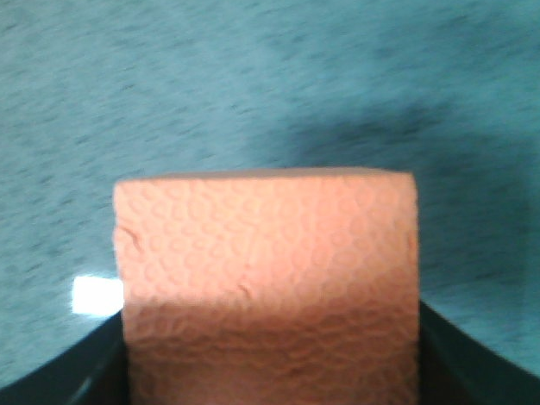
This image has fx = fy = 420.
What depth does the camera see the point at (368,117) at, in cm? 18.6 centimetres from the camera.
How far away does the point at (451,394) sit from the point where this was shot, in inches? Somewhere near 2.6 inches.
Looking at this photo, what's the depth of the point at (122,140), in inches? It's about 8.0 inches away.
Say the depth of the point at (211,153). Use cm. 19.6 centimetres, roughly.
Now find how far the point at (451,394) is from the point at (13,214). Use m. I'd say 0.211 metres.
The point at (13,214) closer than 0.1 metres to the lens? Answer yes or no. No.
